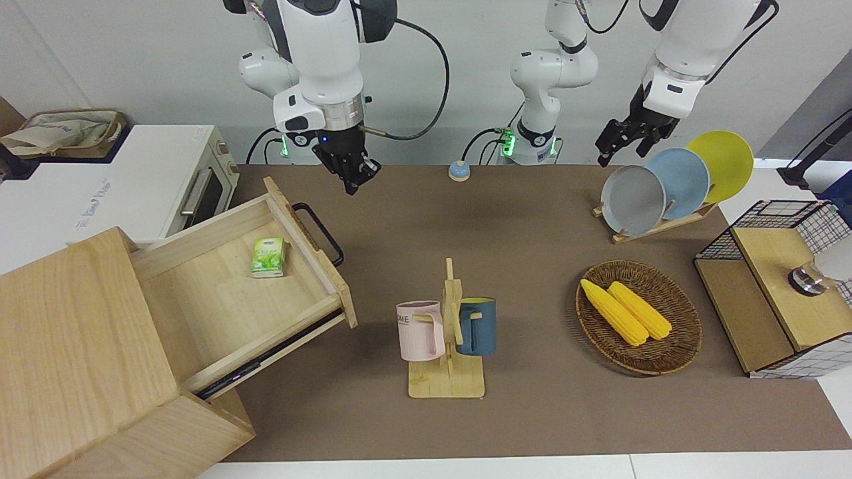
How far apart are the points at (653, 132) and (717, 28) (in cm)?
20.9
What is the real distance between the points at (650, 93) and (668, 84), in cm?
3.0
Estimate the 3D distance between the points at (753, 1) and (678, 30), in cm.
8.2
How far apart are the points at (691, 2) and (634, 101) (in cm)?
16.7
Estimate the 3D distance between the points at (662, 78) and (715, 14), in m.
0.099
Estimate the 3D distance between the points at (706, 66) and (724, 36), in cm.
4.6
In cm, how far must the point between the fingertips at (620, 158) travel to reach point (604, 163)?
5.0
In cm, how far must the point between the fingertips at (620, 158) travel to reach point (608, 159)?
5.4
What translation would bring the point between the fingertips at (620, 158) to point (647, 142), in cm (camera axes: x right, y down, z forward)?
4.4, -2.7, -1.8
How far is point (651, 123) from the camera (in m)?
0.682
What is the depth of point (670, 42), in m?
0.594
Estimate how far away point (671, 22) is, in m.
0.591
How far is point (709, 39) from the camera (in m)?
0.552
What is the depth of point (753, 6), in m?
0.521
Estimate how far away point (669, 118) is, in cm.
67.5
